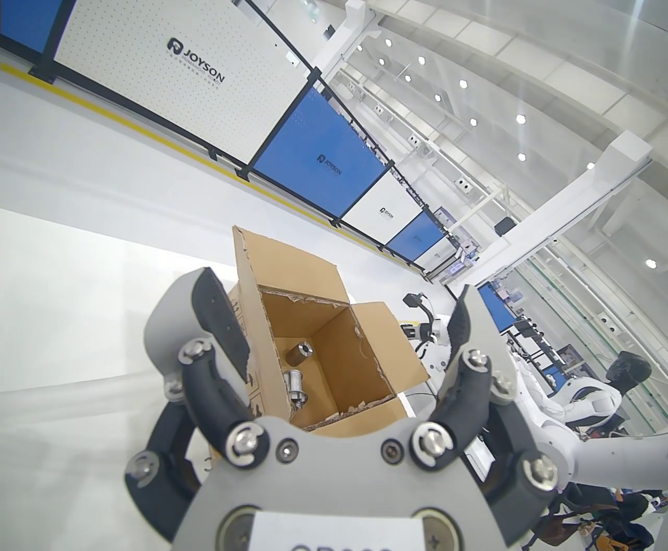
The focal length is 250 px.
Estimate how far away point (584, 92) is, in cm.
362.4
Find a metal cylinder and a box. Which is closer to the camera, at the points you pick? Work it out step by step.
Metal cylinder: at (302, 350), depth ≈ 55.1 cm
Box: at (288, 297), depth ≈ 48.0 cm
Compare the depths: 48.0 < 55.1
Answer: box
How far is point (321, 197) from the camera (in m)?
3.10
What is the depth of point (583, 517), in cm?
155.2
